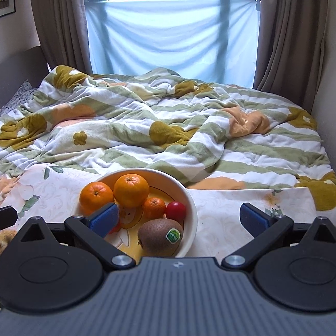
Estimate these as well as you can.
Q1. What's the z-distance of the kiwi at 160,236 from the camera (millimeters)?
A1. Approx. 237 millimeters

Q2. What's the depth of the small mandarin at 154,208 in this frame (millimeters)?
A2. Approx. 282 millimeters

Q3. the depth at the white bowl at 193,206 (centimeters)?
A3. Approx. 27.8 centimeters

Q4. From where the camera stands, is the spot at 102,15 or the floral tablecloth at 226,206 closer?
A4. The floral tablecloth at 226,206

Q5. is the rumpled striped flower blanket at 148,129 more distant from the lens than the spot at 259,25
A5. No

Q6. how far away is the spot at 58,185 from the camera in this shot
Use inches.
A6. Approx. 14.2 inches

